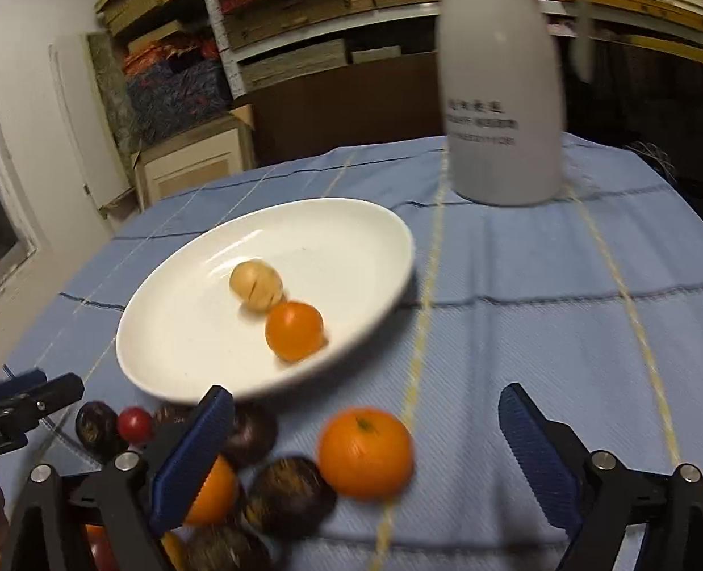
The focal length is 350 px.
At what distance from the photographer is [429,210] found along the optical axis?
36.4cm

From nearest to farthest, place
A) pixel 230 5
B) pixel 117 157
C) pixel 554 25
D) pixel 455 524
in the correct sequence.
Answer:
pixel 455 524 → pixel 554 25 → pixel 230 5 → pixel 117 157

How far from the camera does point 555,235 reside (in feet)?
0.91

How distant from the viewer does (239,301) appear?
29.5 cm

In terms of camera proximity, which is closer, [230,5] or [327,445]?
[327,445]

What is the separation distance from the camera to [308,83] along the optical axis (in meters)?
1.03

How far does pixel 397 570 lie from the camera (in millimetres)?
115

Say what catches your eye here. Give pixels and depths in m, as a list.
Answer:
- small orange [294,331]: 0.207 m

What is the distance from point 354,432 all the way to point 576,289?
0.19 metres

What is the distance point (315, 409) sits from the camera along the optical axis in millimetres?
200

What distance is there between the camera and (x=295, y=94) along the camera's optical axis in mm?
1061

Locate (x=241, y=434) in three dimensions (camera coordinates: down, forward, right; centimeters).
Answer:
(8.2, 17.4, -6.2)

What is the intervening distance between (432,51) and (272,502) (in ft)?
3.79

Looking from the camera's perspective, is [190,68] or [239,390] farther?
[190,68]

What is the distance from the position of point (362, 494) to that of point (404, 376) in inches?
3.31

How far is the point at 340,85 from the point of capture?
101.8cm

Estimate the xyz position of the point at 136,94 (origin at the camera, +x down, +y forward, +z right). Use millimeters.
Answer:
(-886, 1217, -1010)

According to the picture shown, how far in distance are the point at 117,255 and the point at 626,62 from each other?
269.2 centimetres
